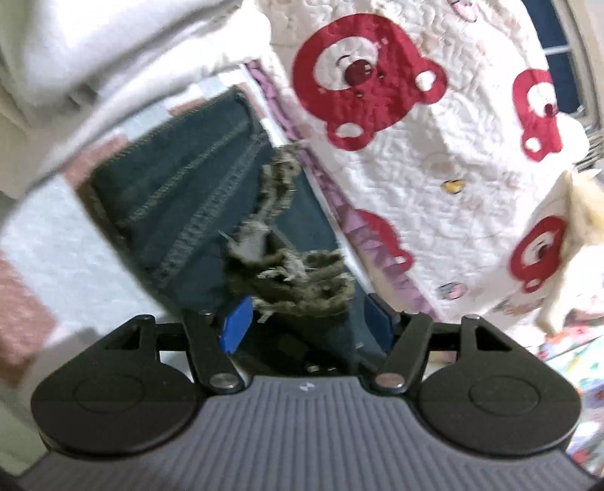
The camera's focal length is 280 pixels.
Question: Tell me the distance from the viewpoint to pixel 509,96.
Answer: 379 millimeters

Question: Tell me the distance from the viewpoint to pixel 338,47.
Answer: 376 millimeters

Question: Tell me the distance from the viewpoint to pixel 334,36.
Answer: 366 millimeters

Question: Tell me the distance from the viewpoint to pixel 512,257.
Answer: 602 millimeters

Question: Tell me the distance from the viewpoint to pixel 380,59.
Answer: 385 millimeters

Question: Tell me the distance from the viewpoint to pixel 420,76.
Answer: 395 millimeters

